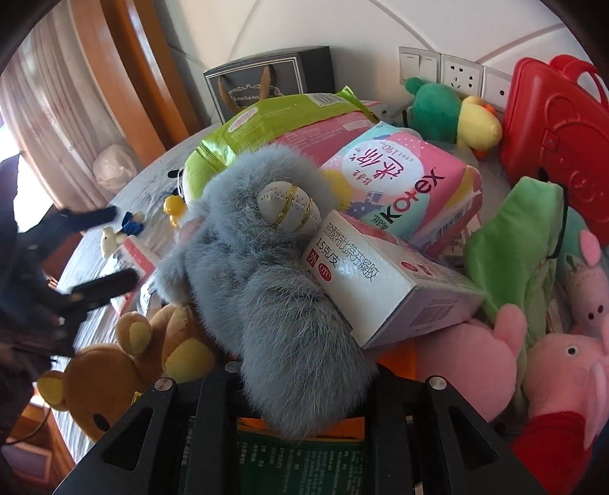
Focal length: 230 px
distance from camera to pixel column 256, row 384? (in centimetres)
about 6.5 cm
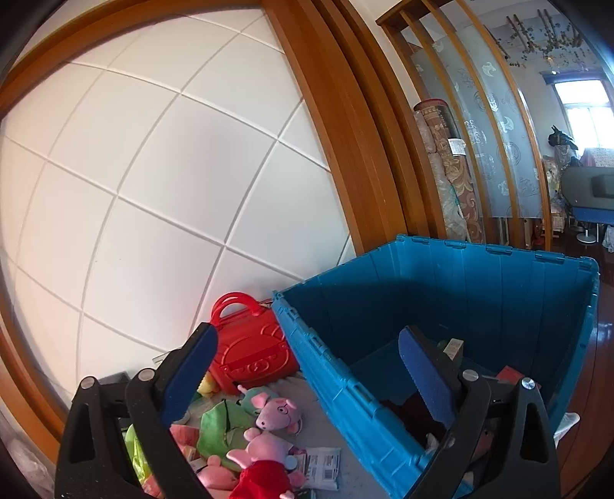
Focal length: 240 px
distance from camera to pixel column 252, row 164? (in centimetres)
about 74.4 cm
